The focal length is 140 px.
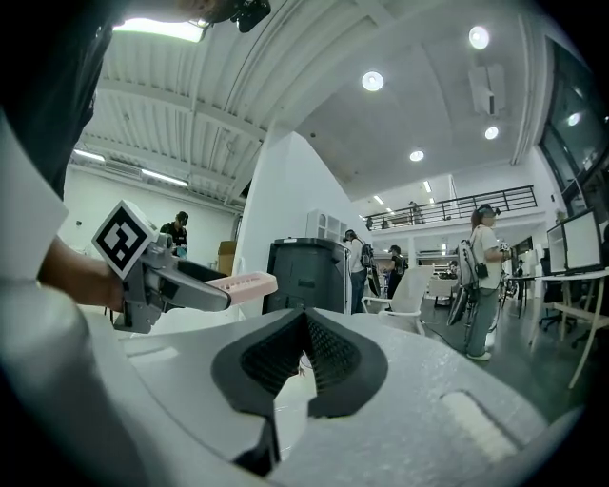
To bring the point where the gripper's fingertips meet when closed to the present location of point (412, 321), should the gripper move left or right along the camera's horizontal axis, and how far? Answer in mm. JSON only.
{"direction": "right", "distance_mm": 710}

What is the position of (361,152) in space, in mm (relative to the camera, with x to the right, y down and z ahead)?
(2131, -3285, 4809)

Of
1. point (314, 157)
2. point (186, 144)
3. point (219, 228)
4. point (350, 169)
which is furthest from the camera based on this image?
point (350, 169)

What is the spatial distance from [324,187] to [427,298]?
4.528m

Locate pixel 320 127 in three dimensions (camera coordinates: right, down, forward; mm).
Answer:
(501, -3687, 4081)

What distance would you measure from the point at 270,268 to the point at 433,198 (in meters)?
6.637

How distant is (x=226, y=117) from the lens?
1355mm

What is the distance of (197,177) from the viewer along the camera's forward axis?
107.87 inches

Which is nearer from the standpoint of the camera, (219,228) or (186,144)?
(186,144)

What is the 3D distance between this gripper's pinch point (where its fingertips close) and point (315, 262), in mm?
855

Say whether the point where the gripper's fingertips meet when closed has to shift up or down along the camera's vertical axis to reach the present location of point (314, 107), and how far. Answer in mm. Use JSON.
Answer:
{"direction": "up", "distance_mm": 1339}

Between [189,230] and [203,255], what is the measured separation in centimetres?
74.9

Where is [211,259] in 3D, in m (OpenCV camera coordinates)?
(-2.531, 0.552, 3.494)

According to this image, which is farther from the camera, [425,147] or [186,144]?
[425,147]

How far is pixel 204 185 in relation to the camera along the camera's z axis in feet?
10.349

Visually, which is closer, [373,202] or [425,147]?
[425,147]

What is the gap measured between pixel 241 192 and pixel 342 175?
4806 millimetres

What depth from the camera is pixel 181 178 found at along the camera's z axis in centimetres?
252.3

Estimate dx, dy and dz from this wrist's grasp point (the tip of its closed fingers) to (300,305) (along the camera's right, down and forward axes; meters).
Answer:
(-0.026, 0.394, 0.803)

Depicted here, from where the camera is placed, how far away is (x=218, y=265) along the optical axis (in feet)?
6.345

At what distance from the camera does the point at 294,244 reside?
1.031 m

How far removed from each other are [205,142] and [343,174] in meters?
5.606

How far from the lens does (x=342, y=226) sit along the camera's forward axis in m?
2.904

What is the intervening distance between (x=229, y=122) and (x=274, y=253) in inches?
68.17

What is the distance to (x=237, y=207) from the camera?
12.674 ft

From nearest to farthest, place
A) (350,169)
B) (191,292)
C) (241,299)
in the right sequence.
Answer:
(191,292) < (241,299) < (350,169)

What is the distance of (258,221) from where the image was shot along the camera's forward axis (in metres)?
1.131
